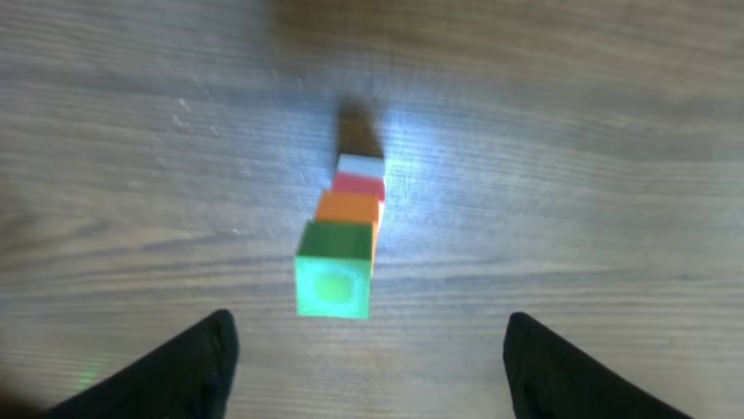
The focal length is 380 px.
**How much more forward travel do the fingers need to be level with the green cube (centimetres)? Leave out the unit.**
4.1

**hmm, the green cube... left of my hand or right?**
left

